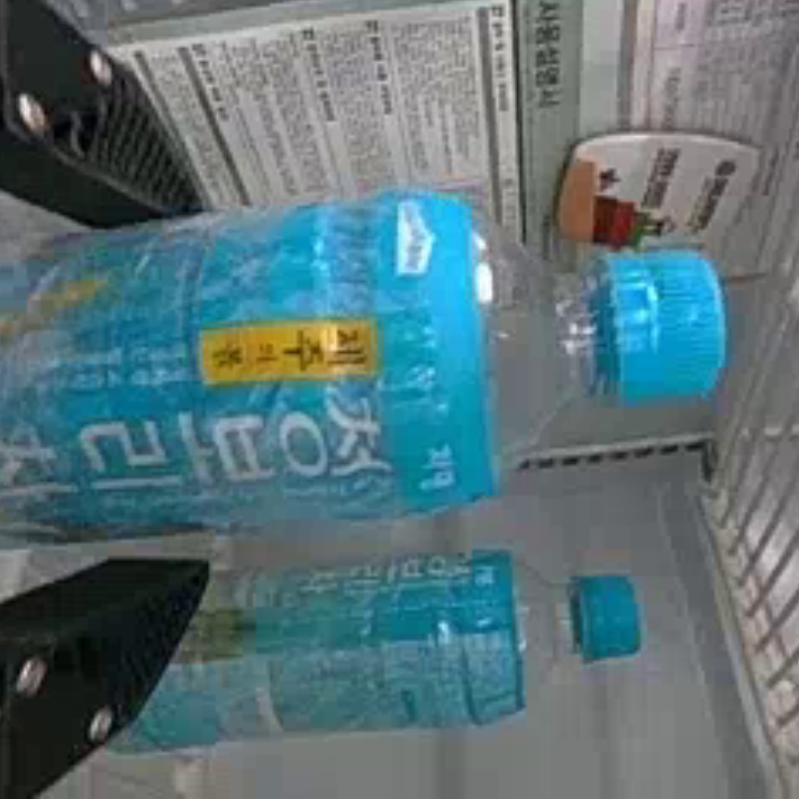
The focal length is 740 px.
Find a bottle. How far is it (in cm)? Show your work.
Pixel: (412, 638)
Endpoints: (368, 562), (381, 730)
Apparent span = sqrt((381 - 368)**2 + (730 - 562)**2) = 169 px
Physical span ~ 5.8 cm
Distance from the camera = focal length * physical span / apparent span = 740 * 5.8 / 169 = 25.4 cm
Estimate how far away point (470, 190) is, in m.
0.270
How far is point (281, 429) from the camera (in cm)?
12.4
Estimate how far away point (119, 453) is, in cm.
12.7
